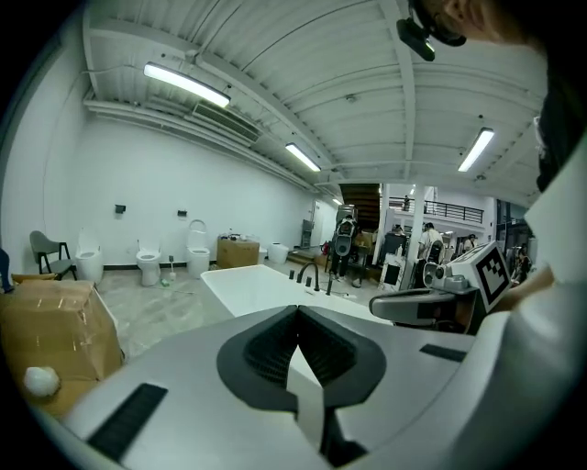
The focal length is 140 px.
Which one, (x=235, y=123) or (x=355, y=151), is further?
(x=355, y=151)

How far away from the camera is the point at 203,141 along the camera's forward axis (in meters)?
2.196

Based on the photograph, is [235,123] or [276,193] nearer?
[235,123]

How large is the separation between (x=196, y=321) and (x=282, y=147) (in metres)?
3.369

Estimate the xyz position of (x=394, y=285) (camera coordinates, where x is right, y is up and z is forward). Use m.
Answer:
(2.180, -1.075, 2.602)

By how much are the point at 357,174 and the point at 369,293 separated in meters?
3.227

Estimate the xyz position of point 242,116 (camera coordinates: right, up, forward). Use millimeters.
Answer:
(-879, 1997, 1773)

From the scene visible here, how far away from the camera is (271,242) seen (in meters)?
4.206

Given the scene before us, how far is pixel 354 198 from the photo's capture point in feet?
14.893

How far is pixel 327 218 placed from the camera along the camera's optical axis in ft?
22.020

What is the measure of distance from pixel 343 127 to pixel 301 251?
3887 mm

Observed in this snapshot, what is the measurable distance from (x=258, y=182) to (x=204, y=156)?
4.877 ft

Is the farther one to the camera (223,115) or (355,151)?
(355,151)

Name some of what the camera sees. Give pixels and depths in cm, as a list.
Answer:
- tub (266,286): 144.7 cm

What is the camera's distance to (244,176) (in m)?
3.168

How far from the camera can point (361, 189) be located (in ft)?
13.555

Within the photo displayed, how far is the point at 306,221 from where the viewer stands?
5249 millimetres

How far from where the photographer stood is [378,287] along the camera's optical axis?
9.229 feet
